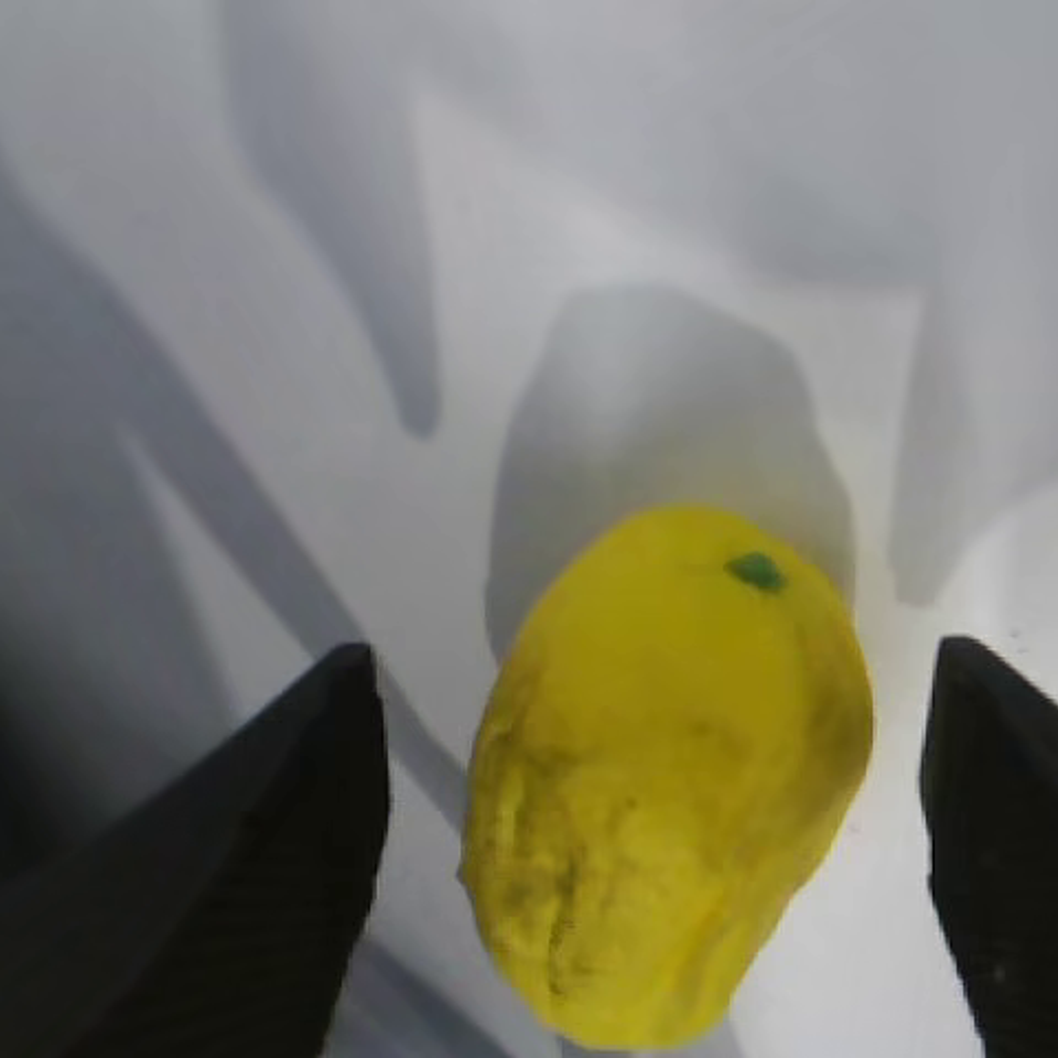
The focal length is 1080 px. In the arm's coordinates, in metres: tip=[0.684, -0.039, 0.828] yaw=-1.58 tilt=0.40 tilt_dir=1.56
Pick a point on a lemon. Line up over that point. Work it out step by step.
Lemon: pixel (666, 774)
Spot straight below the gripper: (646, 715)
Offset right in the picture ~ 0.004 m
Offset up in the picture ~ -0.004 m
Picture right, in the arm's axes = (cos(yaw), sin(yaw)) = (cos(-1.58), sin(-1.58)) = (-0.009, -1.000)
Picture up, in the arm's axes = (-sin(yaw), cos(yaw)) = (1.000, -0.009)
Move = offset right * picture right + offset up * picture up = 0.004 * (-0.009, -1.000) + (-0.004) * (1.000, -0.009) = (-0.004, -0.004) m
New position = tip + move = (0.684, -0.039) + (-0.004, -0.004) = (0.680, -0.043) m
Length of the move = sqrt((-0.004)**2 + (-0.004)**2) = 0.006 m
Already lined up (within 0.02 m)? 0.006 < 0.02, so yes
